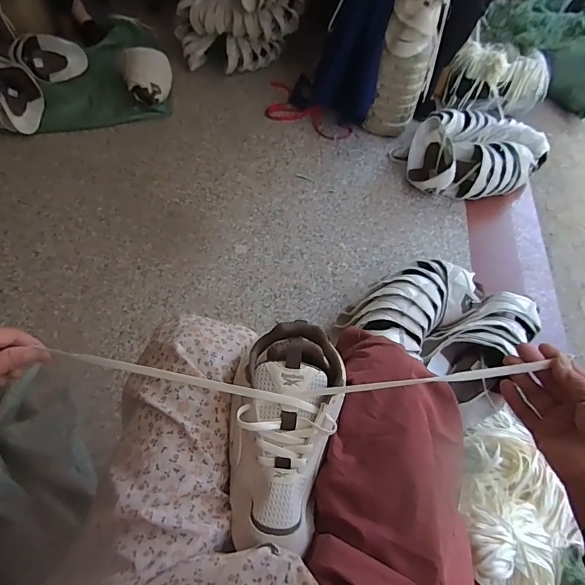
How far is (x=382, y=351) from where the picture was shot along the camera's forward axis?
0.475m

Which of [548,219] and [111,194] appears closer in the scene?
[111,194]

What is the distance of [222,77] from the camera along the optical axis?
1597 mm

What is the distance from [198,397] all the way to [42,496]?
567 mm

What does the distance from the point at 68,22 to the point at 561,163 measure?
6.614ft

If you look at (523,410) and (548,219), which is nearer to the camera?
(523,410)

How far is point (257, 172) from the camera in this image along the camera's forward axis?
1286mm

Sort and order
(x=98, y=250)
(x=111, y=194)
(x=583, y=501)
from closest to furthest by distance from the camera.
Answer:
(x=583, y=501) < (x=98, y=250) < (x=111, y=194)

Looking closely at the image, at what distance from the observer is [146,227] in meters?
1.117

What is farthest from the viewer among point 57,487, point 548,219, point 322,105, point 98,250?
point 322,105

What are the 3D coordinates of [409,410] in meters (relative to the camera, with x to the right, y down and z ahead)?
(0.123, 0.125, 0.424)

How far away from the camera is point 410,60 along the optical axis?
1.241 m

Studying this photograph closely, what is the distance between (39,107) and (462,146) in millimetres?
1433

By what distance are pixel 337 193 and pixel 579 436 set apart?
1.019 m

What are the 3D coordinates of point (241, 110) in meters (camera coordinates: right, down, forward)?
(-0.193, -0.671, 1.467)

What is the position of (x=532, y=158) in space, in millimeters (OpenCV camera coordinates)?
(735, -411, 1265)

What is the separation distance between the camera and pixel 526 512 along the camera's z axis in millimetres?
725

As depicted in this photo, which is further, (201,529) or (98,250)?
(98,250)

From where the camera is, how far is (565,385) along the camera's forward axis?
37.8 cm

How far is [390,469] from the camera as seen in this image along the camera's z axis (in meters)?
0.395

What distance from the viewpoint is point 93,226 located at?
1.107m

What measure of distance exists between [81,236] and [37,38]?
915 millimetres

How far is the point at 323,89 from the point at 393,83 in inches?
10.32
